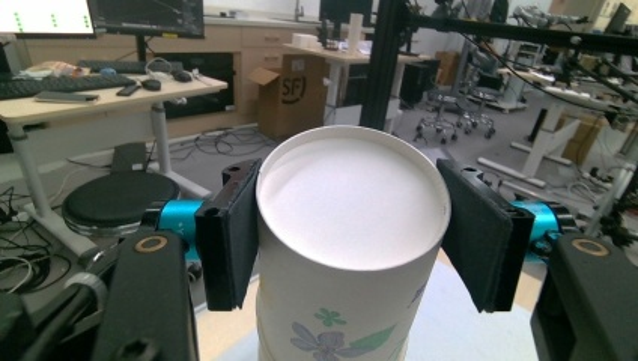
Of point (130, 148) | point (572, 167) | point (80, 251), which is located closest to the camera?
point (80, 251)

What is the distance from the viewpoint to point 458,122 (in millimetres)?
3378

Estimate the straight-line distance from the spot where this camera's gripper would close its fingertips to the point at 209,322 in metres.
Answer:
0.37

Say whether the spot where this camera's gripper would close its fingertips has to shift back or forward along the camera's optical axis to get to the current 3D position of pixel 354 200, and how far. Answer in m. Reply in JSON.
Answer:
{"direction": "back", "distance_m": 0.026}

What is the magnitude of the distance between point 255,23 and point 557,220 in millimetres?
2763

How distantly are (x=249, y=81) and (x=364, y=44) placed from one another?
39.28 inches

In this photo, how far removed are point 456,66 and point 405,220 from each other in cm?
452.3

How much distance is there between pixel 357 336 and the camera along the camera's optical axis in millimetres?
83

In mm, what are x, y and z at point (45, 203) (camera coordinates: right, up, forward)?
(-1168, -100, 1383)

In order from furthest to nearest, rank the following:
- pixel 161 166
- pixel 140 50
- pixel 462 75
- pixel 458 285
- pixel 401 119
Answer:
1. pixel 462 75
2. pixel 401 119
3. pixel 161 166
4. pixel 140 50
5. pixel 458 285

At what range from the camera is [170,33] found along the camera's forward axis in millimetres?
1442

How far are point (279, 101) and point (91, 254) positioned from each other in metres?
1.57

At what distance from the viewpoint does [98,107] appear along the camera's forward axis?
3.453 ft

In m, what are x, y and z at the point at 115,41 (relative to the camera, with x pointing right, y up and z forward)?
(-1.192, 0.813, 1.892)

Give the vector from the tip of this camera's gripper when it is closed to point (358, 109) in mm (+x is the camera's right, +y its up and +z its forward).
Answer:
(271, 513, 2202)

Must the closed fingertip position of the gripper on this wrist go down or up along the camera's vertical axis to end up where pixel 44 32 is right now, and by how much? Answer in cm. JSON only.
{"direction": "up", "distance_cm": 50.7}

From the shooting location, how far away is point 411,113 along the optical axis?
11.806 ft

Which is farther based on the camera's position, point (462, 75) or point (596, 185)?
point (462, 75)

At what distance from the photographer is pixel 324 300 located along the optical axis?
7.6cm

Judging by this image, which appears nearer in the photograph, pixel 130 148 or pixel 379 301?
pixel 379 301

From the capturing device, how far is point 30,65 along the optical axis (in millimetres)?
1629

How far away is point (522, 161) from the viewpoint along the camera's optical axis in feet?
8.94

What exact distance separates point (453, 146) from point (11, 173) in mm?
3047

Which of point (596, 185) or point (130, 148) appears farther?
point (596, 185)

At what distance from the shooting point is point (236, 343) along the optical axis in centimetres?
38.0

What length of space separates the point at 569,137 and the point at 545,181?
57.7 centimetres

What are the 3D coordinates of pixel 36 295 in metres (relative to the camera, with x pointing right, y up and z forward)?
(-0.997, -0.407, 1.145)
